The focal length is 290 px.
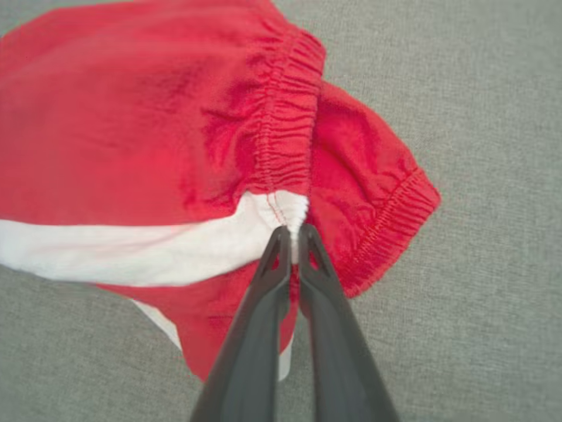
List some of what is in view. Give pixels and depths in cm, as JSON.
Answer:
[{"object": "elastic waistband", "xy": [287, 135], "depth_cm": 11.3}]

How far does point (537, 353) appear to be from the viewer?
137 millimetres

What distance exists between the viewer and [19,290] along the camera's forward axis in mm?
160

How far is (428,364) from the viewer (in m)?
0.138

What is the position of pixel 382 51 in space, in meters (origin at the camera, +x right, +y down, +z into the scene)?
(0.069, -0.107, 0.190)

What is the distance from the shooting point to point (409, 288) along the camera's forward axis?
147mm

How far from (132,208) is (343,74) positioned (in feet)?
0.493

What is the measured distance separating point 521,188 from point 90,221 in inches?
8.94

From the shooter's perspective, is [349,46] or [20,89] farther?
[349,46]

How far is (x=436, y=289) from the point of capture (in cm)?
14.6

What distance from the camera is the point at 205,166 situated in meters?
0.121

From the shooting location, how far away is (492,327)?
141mm

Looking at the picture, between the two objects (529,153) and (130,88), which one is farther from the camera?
(529,153)

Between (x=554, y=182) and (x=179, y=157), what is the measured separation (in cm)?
20.5

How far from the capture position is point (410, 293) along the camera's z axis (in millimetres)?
146

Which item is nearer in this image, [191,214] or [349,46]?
[191,214]

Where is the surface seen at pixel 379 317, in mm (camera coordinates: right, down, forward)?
(50, 54, 144)

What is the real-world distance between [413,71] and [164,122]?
158 millimetres
